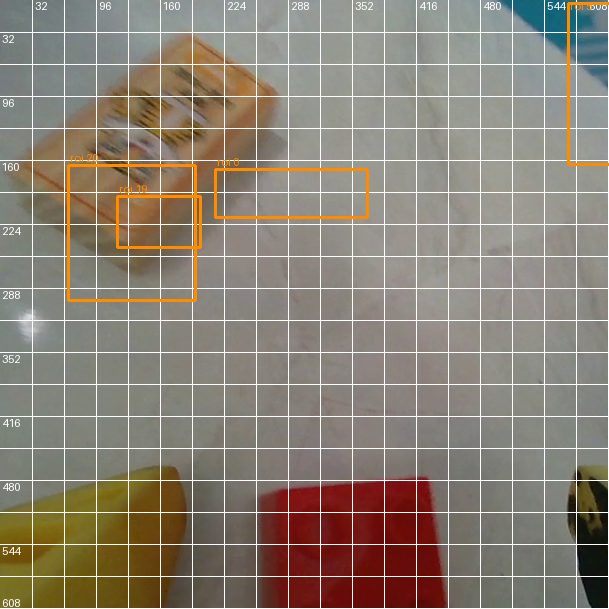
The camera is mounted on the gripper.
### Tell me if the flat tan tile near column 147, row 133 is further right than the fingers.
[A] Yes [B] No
B

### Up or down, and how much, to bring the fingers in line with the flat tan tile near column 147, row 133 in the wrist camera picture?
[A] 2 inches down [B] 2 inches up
B

